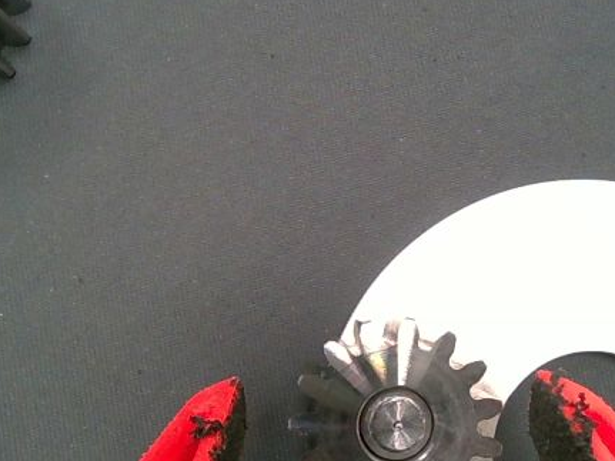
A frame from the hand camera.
**Question:** Would the spot at pixel (147, 421) be more than 3 in from the camera in this shot?
**Answer:** yes

**Question:** Is the small steel gear at pixel (395, 423) or the round silver plate at pixel (592, 284) the nearer one?
**Answer:** the small steel gear

**Question:** How far from the small steel gear at pixel (395, 423) is the round silver plate at pixel (592, 284)?
**Answer:** 2.8 in

**Question:** Tell me how far into the scene the spot at pixel (358, 113) sits, measured from the camera.
**Answer:** 6.0 in

**Question:** Tell me the distance from the camera to the spot at pixel (602, 438).
**Answer:** 2.9 in

**Question:** Tell me the distance from the camera to the spot at pixel (14, 287).
**Answer:** 5.9 in

**Question:** Need depth of the spot at pixel (538, 36) from the camera.
**Answer:** 6.0 in

